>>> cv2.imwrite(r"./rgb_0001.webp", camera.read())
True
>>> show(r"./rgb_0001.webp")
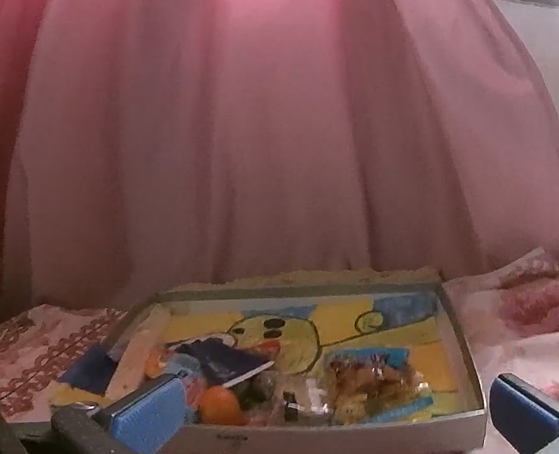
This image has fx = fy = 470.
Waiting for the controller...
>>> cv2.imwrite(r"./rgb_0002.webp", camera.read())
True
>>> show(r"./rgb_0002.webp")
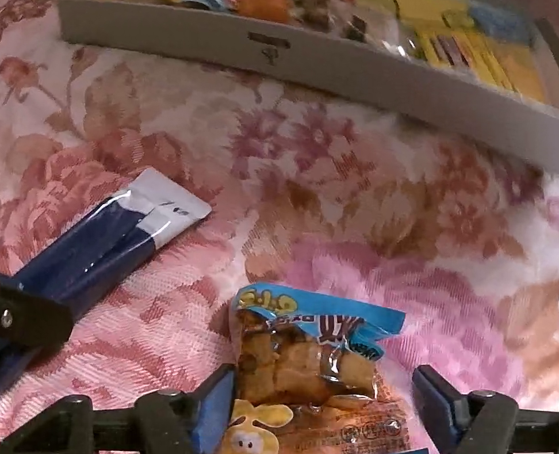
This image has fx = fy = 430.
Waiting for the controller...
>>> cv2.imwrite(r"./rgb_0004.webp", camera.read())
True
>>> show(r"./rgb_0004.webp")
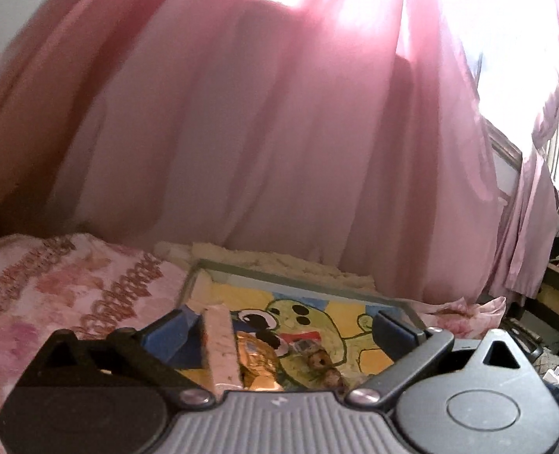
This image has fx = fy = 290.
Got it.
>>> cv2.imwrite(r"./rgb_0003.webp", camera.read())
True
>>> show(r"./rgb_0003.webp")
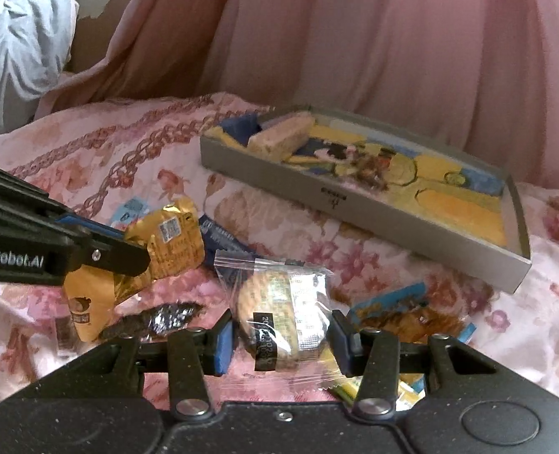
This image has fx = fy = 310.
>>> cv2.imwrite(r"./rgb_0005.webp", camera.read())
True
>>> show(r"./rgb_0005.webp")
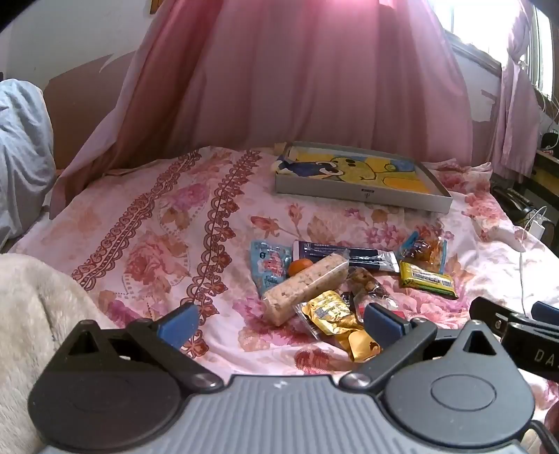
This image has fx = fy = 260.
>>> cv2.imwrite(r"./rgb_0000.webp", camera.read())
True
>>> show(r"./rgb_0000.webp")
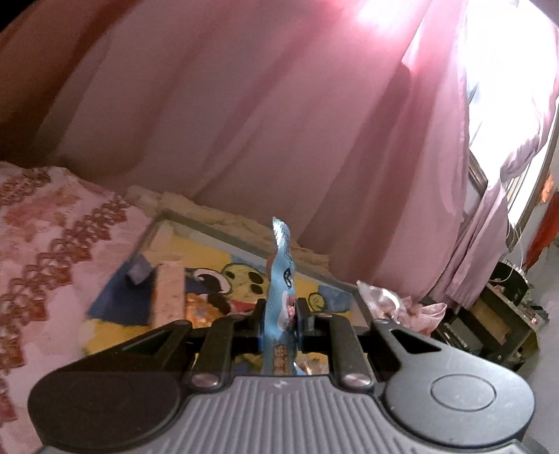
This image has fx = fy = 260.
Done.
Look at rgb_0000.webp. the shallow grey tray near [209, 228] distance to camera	0.36 m
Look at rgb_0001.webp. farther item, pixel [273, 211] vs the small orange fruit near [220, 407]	Pixel [273, 211]
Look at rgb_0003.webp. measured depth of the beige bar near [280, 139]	0.33 m
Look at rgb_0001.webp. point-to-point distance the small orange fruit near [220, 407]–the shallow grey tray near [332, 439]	0.09 m
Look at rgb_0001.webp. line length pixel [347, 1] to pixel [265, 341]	0.50 m
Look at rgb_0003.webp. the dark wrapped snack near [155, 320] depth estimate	0.20 m
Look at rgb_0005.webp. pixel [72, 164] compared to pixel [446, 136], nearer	Pixel [72, 164]
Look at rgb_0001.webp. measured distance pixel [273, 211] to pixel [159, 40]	0.33 m
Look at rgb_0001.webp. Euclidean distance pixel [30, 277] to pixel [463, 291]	0.63 m
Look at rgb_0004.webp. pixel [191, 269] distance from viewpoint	0.37 m
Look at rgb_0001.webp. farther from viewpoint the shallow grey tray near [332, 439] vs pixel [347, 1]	Pixel [347, 1]
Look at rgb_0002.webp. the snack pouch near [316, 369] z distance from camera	0.13 m
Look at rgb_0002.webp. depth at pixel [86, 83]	0.24 m
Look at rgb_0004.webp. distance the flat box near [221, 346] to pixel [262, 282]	0.17 m
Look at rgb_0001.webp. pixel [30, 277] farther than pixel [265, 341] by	0.21 m
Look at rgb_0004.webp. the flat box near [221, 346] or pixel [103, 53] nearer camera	The flat box near [221, 346]
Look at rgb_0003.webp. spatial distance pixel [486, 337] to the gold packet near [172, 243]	0.26 m
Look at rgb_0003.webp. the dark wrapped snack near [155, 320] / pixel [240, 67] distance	0.58 m
